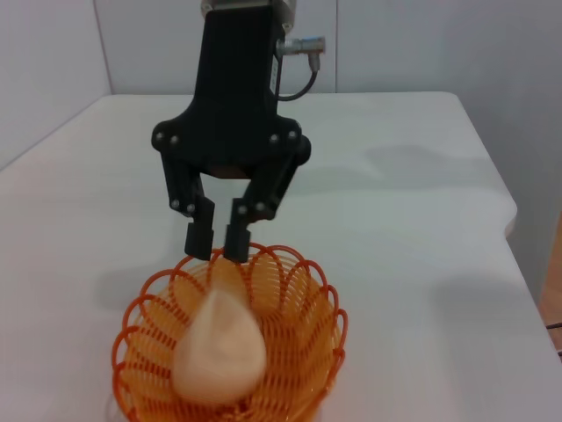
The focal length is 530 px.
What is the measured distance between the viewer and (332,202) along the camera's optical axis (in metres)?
0.554

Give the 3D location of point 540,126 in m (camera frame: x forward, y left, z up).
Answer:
(0.822, -0.404, 0.133)

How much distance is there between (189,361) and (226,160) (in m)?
0.116

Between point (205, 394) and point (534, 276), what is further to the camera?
point (534, 276)

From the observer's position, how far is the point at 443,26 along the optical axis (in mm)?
789

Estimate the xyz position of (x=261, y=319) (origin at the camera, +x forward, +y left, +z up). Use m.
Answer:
(0.377, 0.010, -0.075)

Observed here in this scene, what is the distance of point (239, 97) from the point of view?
1.020ft

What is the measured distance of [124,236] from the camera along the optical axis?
20.15 inches

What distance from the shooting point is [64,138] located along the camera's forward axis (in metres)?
0.742

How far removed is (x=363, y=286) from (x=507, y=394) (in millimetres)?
133

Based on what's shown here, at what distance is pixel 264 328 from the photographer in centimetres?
36.7

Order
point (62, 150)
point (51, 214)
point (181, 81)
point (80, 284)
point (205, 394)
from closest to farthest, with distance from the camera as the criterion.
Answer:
point (205, 394)
point (80, 284)
point (51, 214)
point (62, 150)
point (181, 81)

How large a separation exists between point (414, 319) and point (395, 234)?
4.67 inches

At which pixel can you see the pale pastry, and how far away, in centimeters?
(220,347), 30.9 centimeters

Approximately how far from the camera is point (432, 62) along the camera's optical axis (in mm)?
819

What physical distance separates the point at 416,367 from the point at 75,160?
1.644ft

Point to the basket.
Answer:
(327, 300)

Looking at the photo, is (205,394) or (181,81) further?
(181,81)

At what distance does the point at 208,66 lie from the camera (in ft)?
1.047
